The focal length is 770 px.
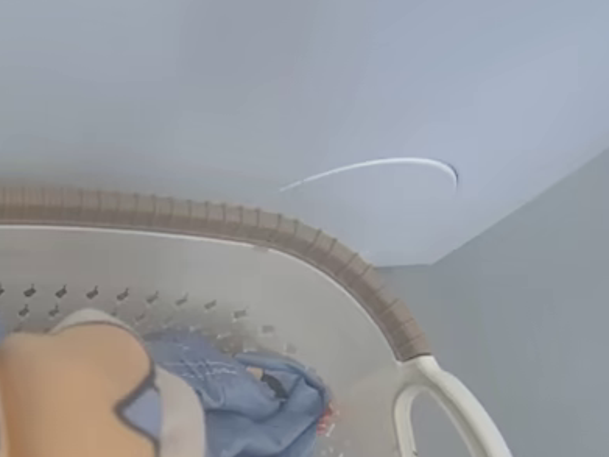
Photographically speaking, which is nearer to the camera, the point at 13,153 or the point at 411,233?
the point at 13,153

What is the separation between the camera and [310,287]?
29.1 cm

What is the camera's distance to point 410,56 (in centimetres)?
26.5

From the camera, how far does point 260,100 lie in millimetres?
261

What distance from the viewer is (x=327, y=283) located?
0.29 m

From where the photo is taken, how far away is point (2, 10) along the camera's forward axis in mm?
184

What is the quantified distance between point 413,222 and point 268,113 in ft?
0.51

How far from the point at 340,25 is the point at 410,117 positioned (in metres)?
0.07

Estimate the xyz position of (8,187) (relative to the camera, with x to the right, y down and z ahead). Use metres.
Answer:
(-0.096, -0.015, 0.250)

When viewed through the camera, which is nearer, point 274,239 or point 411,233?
point 274,239

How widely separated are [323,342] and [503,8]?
0.12 m

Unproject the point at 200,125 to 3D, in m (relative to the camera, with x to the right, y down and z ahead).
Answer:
(-0.034, -0.034, 0.261)

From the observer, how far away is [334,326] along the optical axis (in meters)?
0.29

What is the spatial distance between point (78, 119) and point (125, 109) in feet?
0.05

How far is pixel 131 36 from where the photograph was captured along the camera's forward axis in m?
0.21

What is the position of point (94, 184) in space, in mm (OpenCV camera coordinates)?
(-72, -16, 272)

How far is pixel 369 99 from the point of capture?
0.28 m

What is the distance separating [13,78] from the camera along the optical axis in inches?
8.14

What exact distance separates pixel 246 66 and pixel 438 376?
117mm

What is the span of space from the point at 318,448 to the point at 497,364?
0.629 feet
